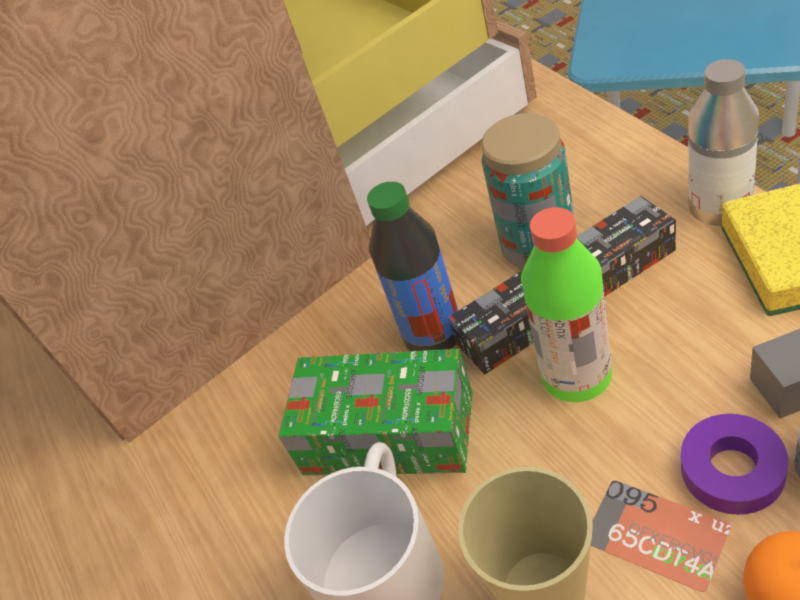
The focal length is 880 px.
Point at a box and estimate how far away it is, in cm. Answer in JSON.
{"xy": [379, 410], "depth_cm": 65.9}
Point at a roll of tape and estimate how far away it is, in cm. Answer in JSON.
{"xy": [728, 487], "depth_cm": 59.6}
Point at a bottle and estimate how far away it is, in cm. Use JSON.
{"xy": [566, 309], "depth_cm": 61.0}
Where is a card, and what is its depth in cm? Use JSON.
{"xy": [659, 535], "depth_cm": 60.5}
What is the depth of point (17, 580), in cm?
71.0
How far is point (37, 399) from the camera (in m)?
0.841
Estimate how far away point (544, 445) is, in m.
0.674
